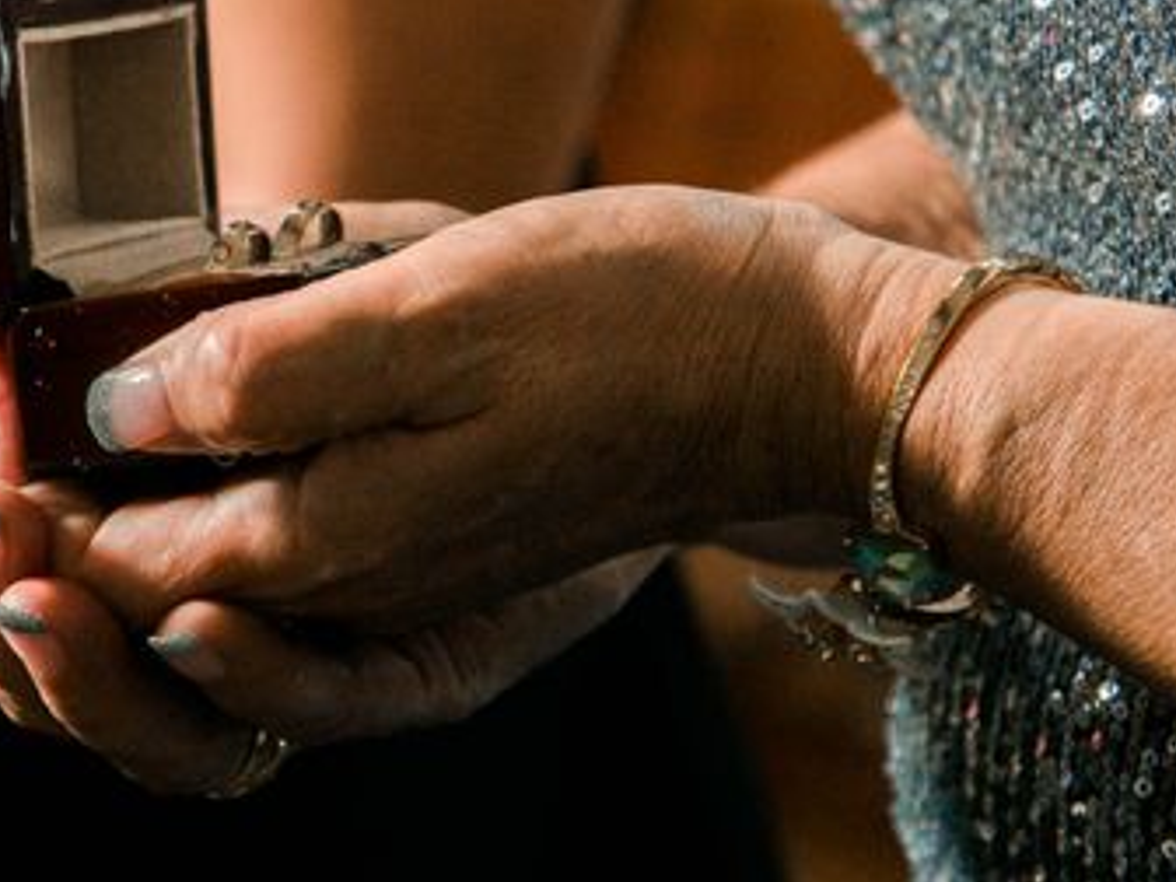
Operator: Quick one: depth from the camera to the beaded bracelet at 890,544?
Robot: 746 millimetres from the camera.
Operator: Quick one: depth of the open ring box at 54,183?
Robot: 715 millimetres from the camera.
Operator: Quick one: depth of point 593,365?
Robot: 725 millimetres from the camera.
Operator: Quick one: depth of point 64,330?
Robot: 726 millimetres from the camera.
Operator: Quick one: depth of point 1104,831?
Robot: 799 millimetres from the camera.
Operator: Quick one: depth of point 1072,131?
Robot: 788 millimetres from the camera.
